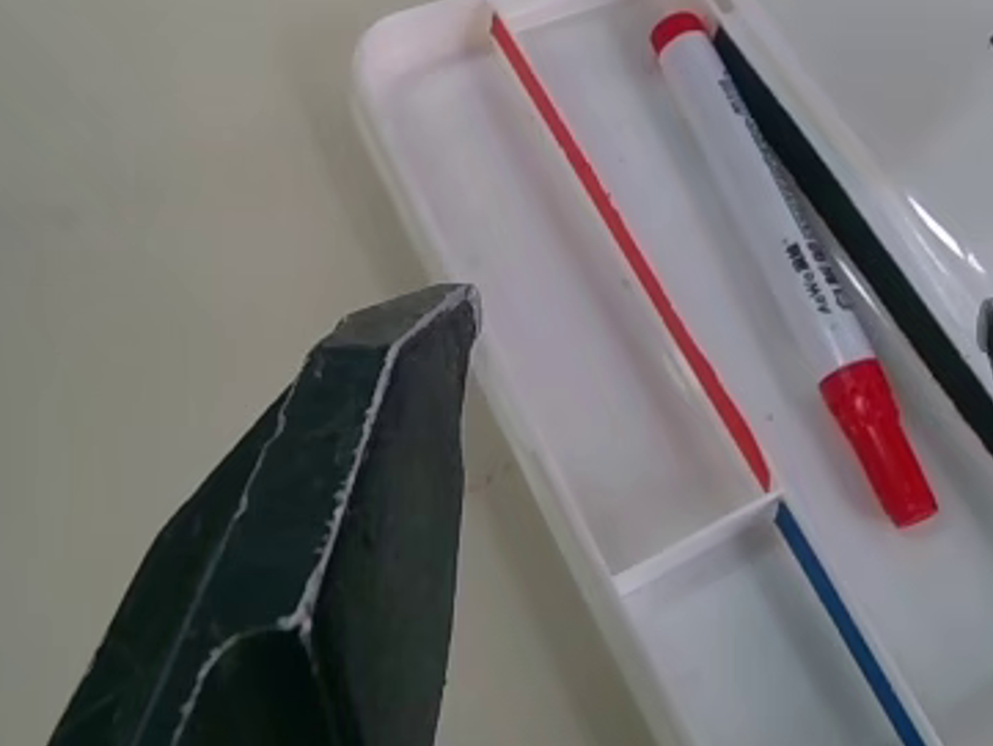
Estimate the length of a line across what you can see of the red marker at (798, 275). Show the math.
Real size ≈ 12.6 cm
Opposite edges: (667, 17), (922, 518)
Apparent size = √((922 - 667)² + (518 - 17)²) = 562 px
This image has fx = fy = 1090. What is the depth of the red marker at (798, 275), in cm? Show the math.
Distance from the camera = focal length × real size / apparent size = 1090 × 12.6 / 562 = 24.4 cm
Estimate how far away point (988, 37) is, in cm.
22.9
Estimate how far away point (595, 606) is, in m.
0.200
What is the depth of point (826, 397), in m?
0.218
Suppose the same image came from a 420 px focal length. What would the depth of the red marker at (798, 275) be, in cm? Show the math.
Distance from the camera = focal length × real size / apparent size = 420 × 12.6 / 562 = 9.4 cm
